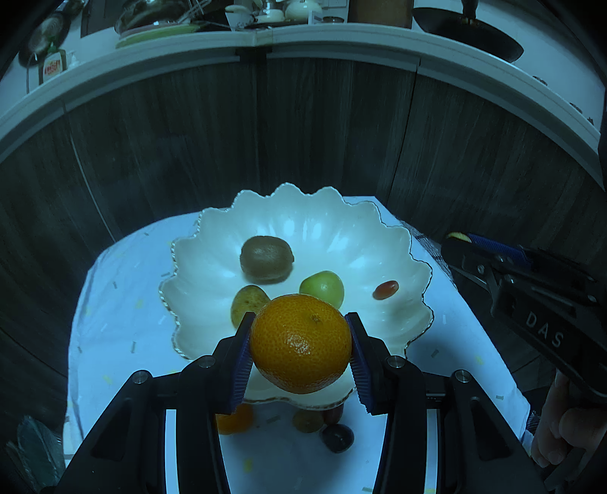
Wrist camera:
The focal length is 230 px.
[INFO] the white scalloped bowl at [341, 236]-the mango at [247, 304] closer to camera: the mango
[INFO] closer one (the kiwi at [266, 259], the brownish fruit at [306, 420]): the brownish fruit
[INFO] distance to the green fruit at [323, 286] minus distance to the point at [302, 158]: -294 mm
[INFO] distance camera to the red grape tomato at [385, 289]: 256 mm
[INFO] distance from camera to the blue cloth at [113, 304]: 243 mm
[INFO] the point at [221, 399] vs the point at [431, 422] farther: the point at [431, 422]
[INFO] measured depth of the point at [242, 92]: 450 mm
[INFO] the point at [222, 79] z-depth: 387 mm
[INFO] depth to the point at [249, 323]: 104 mm
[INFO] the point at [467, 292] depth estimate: 423 mm
